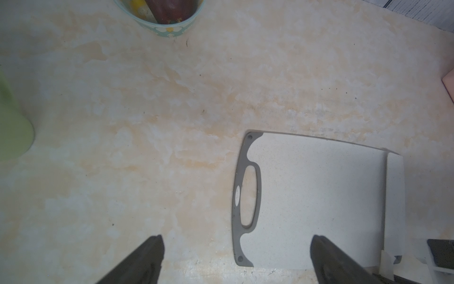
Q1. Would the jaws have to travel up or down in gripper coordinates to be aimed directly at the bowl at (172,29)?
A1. For pointing at the bowl at (172,29), the required vertical shift in the gripper frame is up.

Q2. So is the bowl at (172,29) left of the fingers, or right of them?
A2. In the photo, the bowl at (172,29) is found to the left of the gripper.

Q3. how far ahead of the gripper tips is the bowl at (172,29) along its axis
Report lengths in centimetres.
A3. For the fingertips to be even with the bowl at (172,29), the arm must advance 18.6 centimetres.

